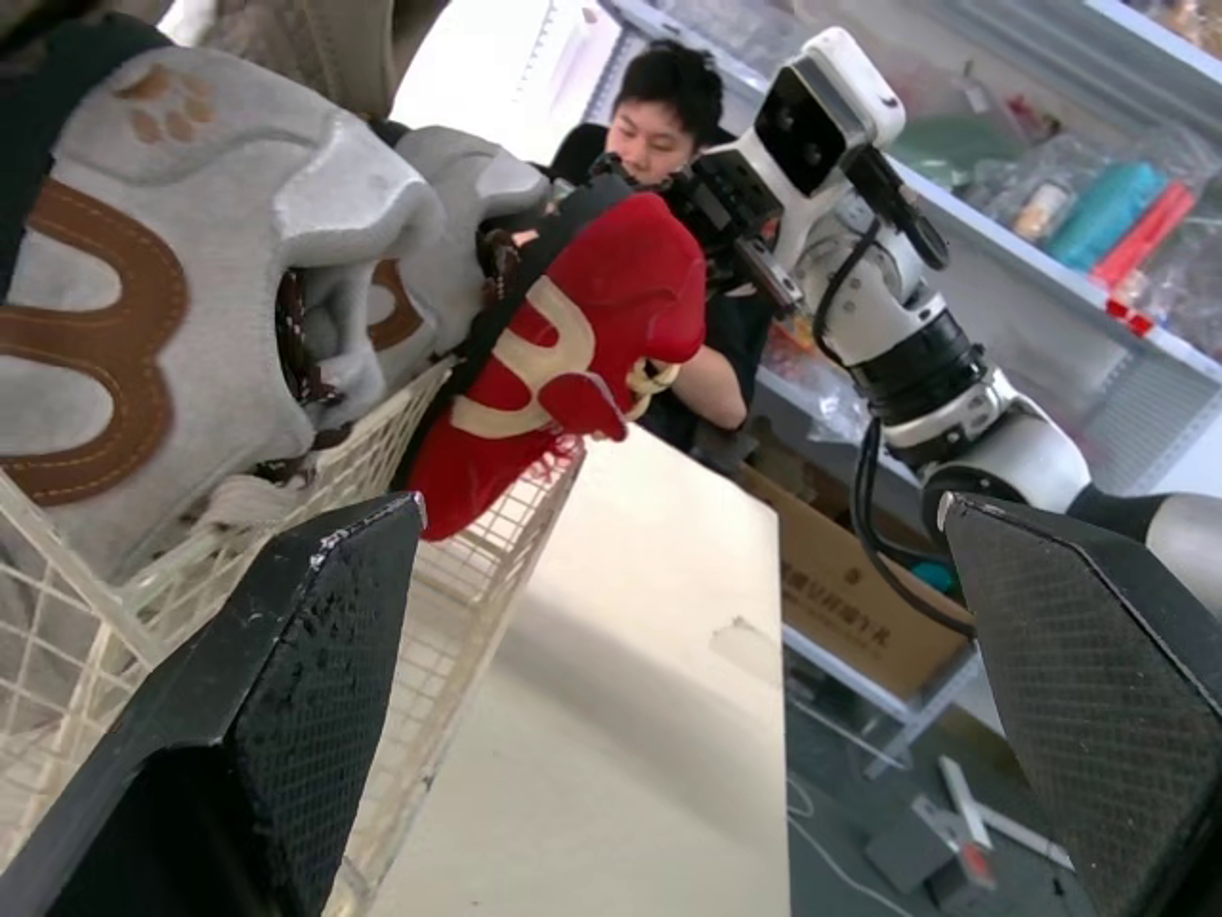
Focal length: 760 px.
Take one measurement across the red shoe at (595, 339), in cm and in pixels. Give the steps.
Real size ≈ 14.9 cm
Opposite edges: (427, 539), (687, 230)
Apparent size = sqrt((687 - 427)^2 + (539 - 230)^2) = 404 px
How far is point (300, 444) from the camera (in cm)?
15.6
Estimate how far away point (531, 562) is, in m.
0.279
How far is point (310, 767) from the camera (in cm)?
6.8
